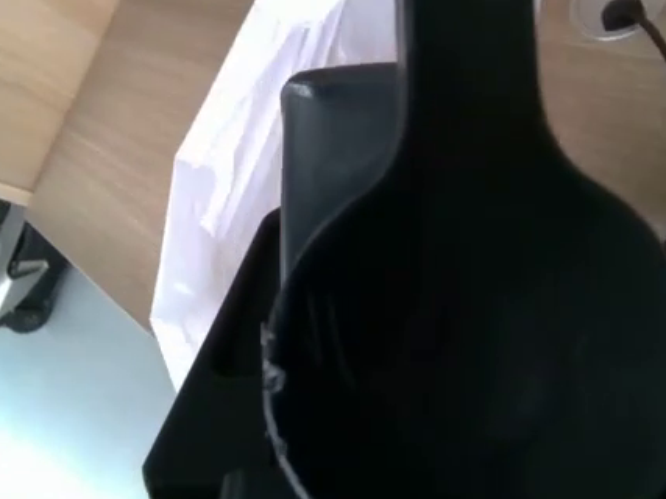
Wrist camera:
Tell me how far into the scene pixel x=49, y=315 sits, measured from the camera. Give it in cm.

Approximately 178.8 cm

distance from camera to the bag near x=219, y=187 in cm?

Approximately 37.9 cm

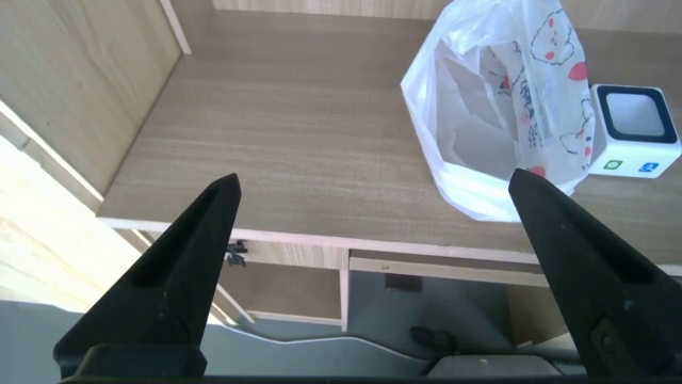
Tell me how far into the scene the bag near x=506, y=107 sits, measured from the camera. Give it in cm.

Approximately 51.9 cm

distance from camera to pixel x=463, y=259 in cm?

Approximately 49.1 cm

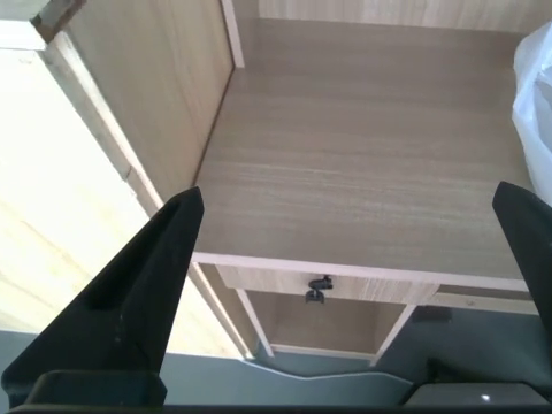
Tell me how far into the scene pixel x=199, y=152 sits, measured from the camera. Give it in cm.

Approximately 48.4 cm

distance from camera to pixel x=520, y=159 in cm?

Approximately 46.4 cm

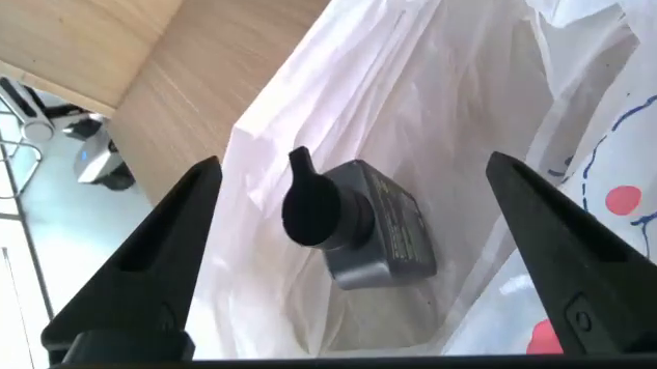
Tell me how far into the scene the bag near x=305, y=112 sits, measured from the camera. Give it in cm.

Approximately 22.2 cm

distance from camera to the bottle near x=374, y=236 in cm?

Approximately 15.5 cm

